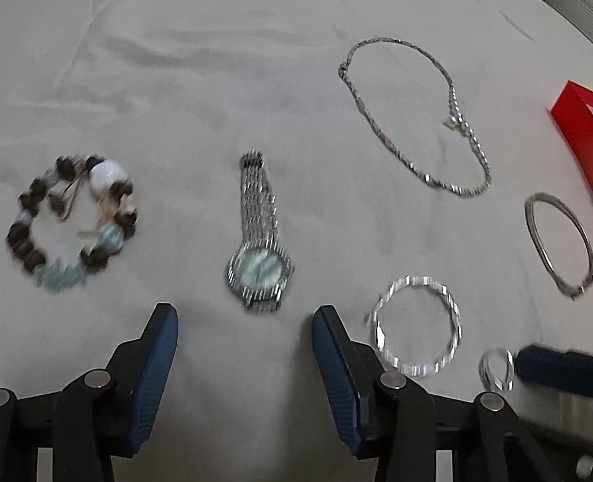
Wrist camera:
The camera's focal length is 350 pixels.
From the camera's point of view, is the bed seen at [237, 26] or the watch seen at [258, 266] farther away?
bed
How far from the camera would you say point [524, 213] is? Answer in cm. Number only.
17.1
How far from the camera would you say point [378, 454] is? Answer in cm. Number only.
6.9
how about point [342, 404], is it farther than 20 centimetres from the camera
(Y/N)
N
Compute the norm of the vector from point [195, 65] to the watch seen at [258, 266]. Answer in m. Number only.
0.144
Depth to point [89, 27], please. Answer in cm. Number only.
21.6
